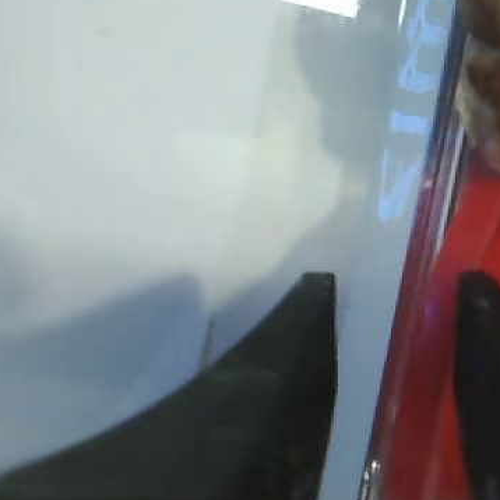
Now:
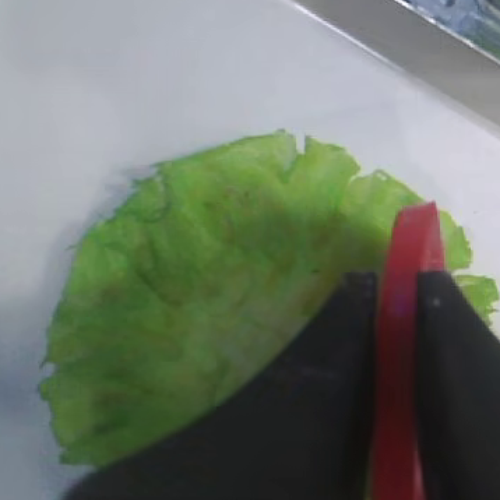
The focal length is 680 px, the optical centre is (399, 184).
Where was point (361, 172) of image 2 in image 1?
out of view
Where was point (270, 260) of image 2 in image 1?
out of view
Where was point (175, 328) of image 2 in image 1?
out of view
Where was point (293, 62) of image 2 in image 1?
out of view
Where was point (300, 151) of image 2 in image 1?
out of view
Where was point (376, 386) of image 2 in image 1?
on the gripper
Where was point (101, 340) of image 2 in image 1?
out of view
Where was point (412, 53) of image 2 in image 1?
out of view
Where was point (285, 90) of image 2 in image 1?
out of view
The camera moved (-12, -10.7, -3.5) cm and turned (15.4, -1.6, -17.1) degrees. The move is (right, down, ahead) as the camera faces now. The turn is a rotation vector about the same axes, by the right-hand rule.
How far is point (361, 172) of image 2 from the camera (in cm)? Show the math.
Same point in image 1: out of view, so can't triangulate
Estimated depth ≈ 21.4 cm
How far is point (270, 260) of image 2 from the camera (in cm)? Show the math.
Same point in image 1: out of view, so can't triangulate
Estimated depth ≈ 18.6 cm
